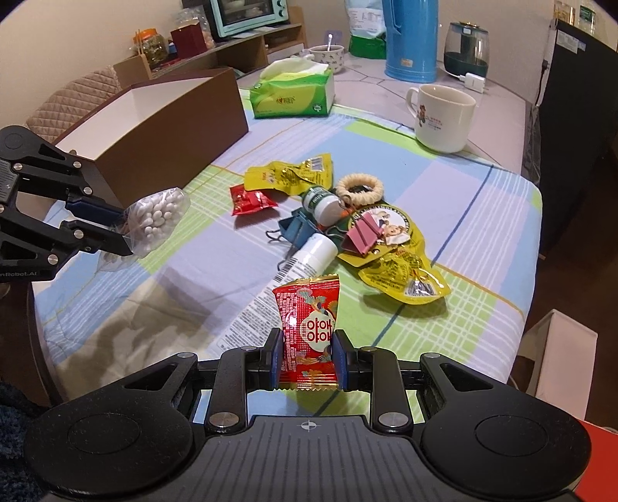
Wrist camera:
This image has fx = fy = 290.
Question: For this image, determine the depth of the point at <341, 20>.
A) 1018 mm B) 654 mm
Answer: A)

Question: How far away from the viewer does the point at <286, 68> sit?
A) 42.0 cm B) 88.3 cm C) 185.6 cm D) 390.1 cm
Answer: A)

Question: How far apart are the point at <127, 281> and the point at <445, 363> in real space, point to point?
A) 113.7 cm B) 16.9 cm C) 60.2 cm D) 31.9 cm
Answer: D)

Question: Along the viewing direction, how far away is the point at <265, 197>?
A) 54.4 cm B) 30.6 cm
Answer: B)

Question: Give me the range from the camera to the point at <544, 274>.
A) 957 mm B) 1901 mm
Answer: A)

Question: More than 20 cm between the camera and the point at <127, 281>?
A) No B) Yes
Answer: B)

